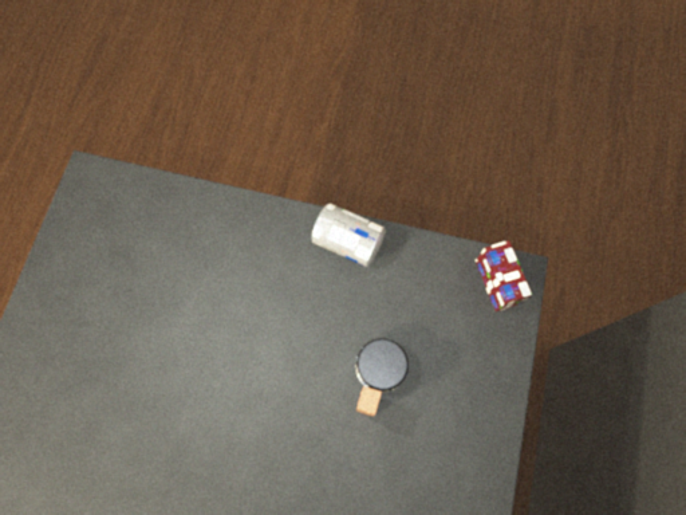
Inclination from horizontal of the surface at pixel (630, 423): 90°
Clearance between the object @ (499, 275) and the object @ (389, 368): 177 millimeters
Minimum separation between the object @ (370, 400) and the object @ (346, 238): 204 millimeters
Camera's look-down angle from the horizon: 73°
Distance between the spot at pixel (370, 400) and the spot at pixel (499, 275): 290 millimeters
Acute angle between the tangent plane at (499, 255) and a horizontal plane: 0°
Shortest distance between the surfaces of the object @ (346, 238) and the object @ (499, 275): 167 millimeters
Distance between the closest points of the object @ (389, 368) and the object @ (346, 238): 124 millimeters
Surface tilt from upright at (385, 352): 90°
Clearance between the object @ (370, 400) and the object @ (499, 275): 248 millimeters
